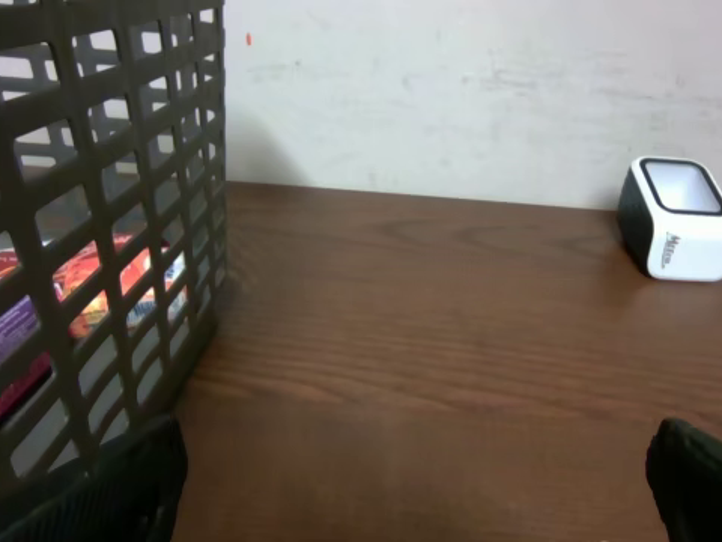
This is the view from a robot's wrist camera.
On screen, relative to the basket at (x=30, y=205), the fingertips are lower.
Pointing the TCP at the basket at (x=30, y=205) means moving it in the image up.
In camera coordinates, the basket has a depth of 6 inches.
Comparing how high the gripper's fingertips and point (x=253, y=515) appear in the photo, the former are higher.
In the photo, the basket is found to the left of the gripper.
